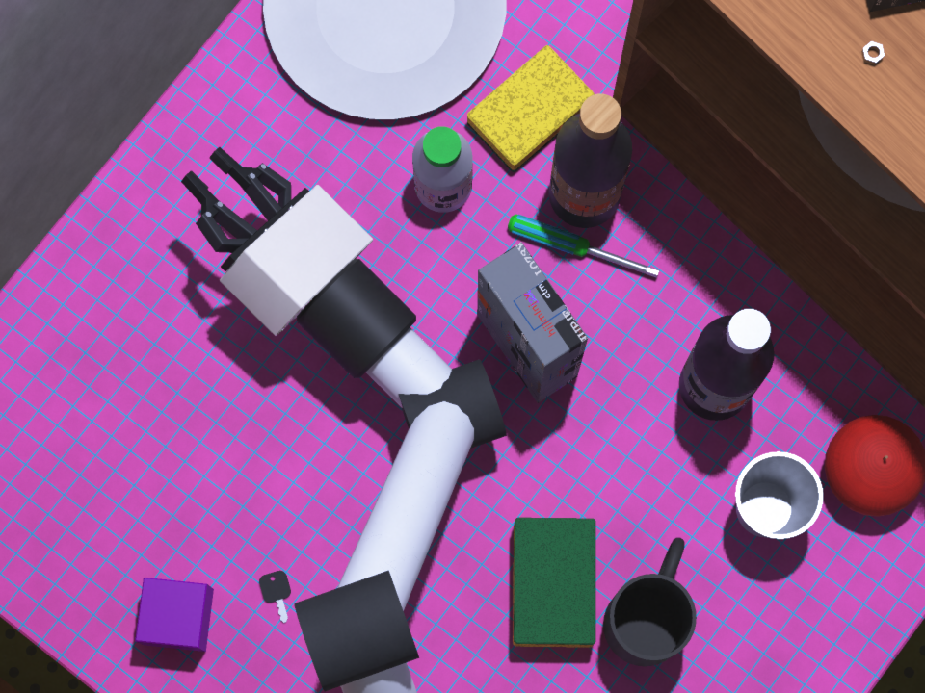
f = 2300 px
(1) Give the 3D distance separating the block at column 174, row 614 and the box at column 530, row 322. In m, please.
Solution: 0.37 m
(2) Give the 3D distance separating the sponge at column 529, row 108 and the bottle at column 442, row 169. In m, please.
Solution: 0.13 m
(3) Give the 3D distance separating the point at column 669, row 148 and the point at column 797, row 482. In m, please.
Solution: 0.30 m
(4) Give the 3D distance separating the point at column 409, row 2 and the point at column 913, row 348. In m, please.
Solution: 0.51 m
